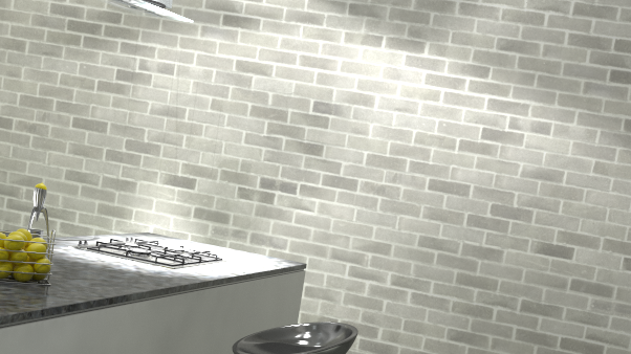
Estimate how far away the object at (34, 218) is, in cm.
351.5
